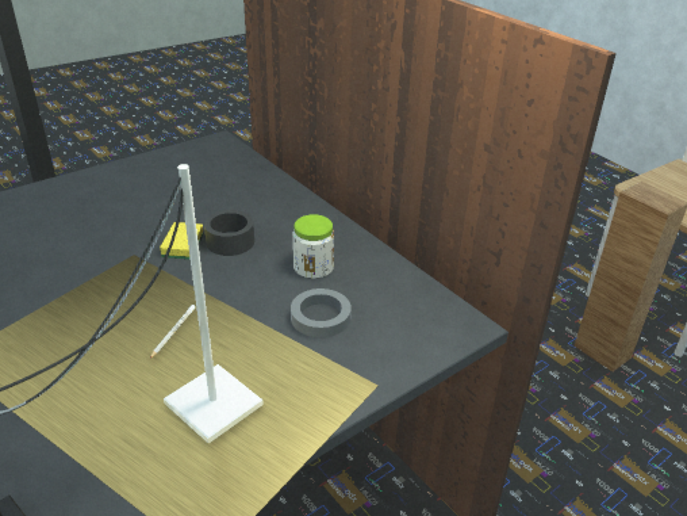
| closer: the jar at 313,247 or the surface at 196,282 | the surface at 196,282 |
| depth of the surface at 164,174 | 5.5 feet |
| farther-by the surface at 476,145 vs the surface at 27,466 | 0.9 feet |
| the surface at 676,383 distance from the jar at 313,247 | 4.9 feet |
